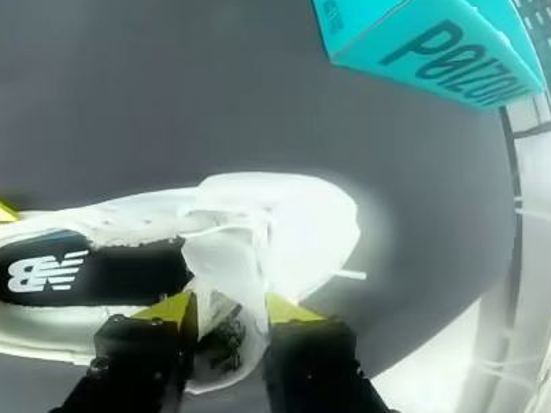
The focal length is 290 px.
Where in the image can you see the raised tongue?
(222, 264)

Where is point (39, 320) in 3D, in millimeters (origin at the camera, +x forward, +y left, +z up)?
(130, 148, -79)

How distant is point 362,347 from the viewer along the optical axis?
0.286 m

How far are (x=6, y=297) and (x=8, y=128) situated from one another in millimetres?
135

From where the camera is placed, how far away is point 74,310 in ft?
0.489

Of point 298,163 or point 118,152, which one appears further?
point 298,163

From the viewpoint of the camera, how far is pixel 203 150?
22.1 centimetres

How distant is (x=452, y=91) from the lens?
0.343 metres

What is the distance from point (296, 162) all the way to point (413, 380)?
381 mm

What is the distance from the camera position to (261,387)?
235 mm

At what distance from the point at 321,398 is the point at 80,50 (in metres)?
0.278

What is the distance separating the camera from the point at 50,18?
0.529 feet

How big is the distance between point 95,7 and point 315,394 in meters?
0.313

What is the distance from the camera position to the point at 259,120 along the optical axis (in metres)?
0.242

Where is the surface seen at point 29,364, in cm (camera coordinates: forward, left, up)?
(15.0, 19.8, -14.2)

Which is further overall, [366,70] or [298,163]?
[366,70]

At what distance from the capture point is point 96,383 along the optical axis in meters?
0.058

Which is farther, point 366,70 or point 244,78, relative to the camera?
point 366,70
